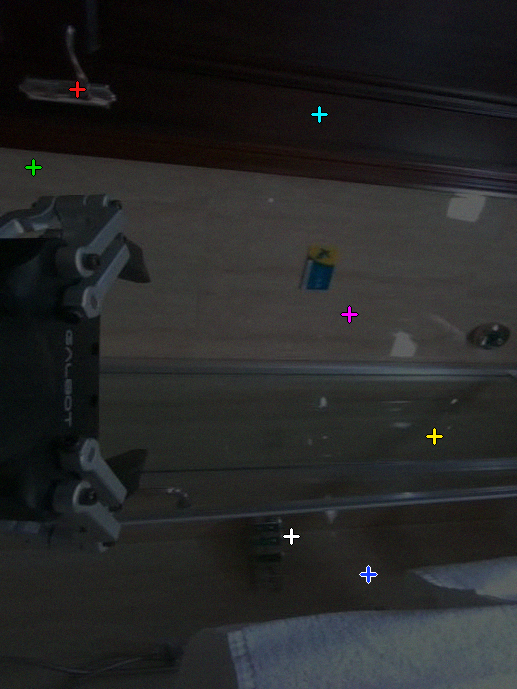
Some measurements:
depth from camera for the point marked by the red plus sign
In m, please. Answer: Approx. 0.775 meters
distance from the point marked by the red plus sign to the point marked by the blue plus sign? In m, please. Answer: Approx. 1.712 meters
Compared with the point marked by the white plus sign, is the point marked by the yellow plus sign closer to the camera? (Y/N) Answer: Y
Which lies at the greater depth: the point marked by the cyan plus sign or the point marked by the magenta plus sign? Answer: The point marked by the magenta plus sign
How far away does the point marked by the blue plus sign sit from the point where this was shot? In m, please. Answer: Approx. 1.364 meters
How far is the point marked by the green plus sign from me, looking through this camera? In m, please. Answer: Approx. 0.758 meters
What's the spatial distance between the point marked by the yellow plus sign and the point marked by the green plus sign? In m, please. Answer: Approx. 0.966 meters
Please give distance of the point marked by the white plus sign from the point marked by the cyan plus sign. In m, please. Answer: Approx. 1.519 meters
